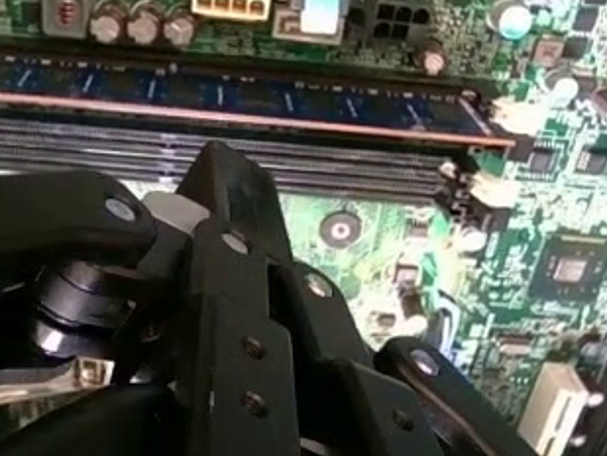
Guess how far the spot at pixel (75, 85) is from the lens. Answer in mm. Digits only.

174

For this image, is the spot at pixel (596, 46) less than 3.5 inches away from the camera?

No

